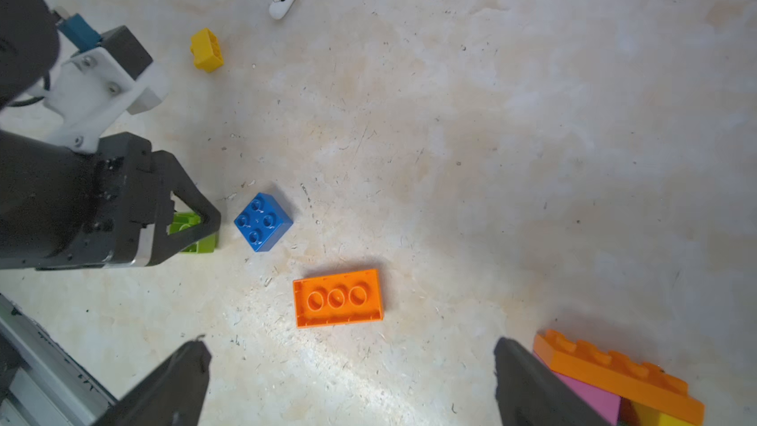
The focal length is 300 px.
Question: Which way should the end effector shift to line up with the orange brick, left or right?
Answer: Left.

Question: Please estimate how far the orange brick lies ahead of the gripper tips along its pointing axis. Roughly is fine.
Answer: 9 cm.

